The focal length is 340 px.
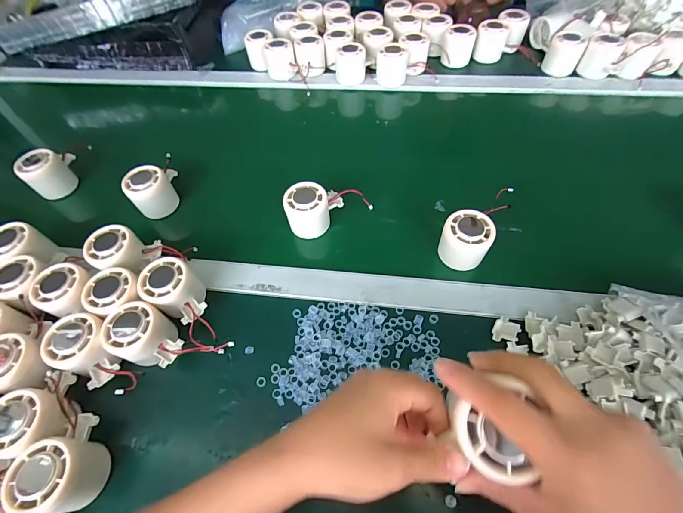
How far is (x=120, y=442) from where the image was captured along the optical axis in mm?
331

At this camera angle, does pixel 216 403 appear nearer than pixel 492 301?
Yes

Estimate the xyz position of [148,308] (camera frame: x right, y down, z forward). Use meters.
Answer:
(-0.201, 0.054, 0.351)

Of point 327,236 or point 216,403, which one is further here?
point 327,236

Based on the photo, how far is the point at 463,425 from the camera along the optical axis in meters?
0.196

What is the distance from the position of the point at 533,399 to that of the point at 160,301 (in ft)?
1.127

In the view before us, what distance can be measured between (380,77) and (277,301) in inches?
18.22

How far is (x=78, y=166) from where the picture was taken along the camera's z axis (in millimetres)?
537

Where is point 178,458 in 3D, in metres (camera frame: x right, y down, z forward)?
(-0.157, 0.194, 0.324)

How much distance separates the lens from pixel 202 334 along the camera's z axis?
388mm

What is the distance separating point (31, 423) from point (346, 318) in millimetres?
302

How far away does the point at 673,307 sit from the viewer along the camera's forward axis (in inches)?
12.90

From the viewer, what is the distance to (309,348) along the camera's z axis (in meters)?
0.369

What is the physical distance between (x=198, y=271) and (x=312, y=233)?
151 mm

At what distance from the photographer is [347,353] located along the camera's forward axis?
1.196 ft

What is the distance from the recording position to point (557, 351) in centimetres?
35.0

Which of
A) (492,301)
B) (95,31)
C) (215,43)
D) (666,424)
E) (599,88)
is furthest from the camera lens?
(215,43)

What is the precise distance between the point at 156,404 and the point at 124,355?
0.201 feet

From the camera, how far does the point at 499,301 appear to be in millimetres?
391

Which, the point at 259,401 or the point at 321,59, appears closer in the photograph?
the point at 259,401

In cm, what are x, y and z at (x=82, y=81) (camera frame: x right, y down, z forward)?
(-60.9, -41.0, 79.5)

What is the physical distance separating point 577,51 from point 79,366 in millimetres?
855

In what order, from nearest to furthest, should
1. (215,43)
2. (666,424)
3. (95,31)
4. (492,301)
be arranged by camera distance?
(666,424) < (492,301) < (95,31) < (215,43)
